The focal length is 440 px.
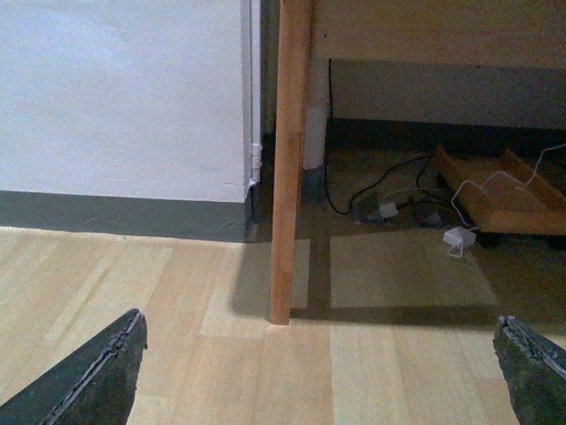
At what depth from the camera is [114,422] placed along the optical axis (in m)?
0.083

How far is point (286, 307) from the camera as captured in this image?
2.612 feet

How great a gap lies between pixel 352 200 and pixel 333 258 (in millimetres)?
311

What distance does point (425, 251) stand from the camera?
1075 millimetres

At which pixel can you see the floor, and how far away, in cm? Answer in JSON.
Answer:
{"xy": [204, 385], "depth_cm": 70.6}

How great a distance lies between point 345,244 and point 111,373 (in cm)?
103.2

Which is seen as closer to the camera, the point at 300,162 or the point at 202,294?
the point at 300,162

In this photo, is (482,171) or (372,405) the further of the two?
(482,171)

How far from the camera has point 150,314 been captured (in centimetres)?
85.2

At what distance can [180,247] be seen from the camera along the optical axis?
1.058m

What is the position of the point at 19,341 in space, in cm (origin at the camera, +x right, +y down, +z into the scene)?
(-47.8, 23.4, 77.8)

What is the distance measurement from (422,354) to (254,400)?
0.314 metres

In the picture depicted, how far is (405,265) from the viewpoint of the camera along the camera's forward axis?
1022mm

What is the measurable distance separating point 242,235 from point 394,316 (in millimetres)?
413

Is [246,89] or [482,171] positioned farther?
[482,171]

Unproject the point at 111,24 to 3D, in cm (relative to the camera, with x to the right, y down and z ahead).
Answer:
(-33.0, -36.1, 86.3)

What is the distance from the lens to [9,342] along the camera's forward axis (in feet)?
2.542

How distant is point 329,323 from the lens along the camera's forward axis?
84.4cm
